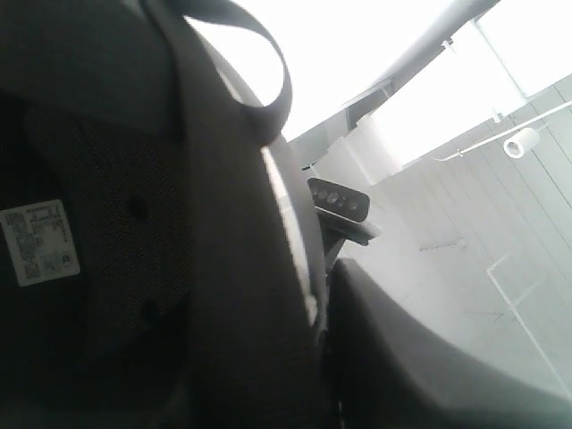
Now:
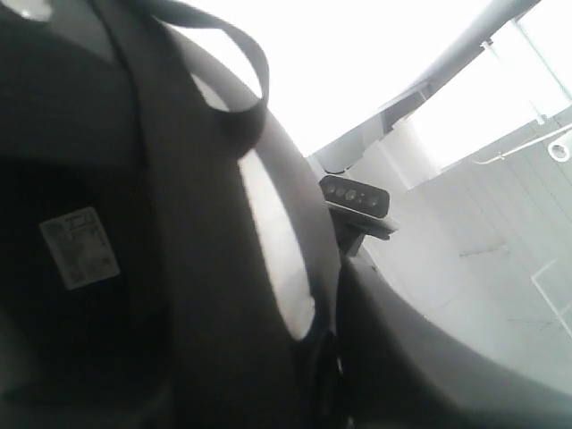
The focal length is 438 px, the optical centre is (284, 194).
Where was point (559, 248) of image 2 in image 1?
[513, 242]
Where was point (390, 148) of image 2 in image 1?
[353, 145]
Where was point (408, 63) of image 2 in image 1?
[372, 59]
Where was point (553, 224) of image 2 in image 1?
[507, 219]
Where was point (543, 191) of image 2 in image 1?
[498, 188]
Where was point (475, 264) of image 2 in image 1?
[434, 259]
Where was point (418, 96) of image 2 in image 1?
[381, 93]
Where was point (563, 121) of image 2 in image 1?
[518, 120]
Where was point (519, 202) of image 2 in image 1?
[476, 198]
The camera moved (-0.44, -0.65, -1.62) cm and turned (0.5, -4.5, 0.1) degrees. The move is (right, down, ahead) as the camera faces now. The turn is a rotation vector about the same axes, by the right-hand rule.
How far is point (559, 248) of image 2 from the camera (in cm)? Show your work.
Same point in image 1: (513, 242)
Lens distortion: small
With the camera's turn undone = (513, 242) rotated by (-0.5, 4.5, -0.1) degrees = (559, 248)
Parallax in x = 559 - 559 = 0 px, too small to triangulate
Depth by eye ≈ 433.5 cm
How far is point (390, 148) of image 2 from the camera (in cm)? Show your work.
Same point in image 1: (353, 145)
Lens distortion: small
With the camera's turn undone = (353, 145) rotated by (-0.5, 4.5, -0.1) degrees = (389, 148)
Parallax in x = 389 - 390 = -1 px, too small to triangulate
Depth by eye ≈ 336.3 cm
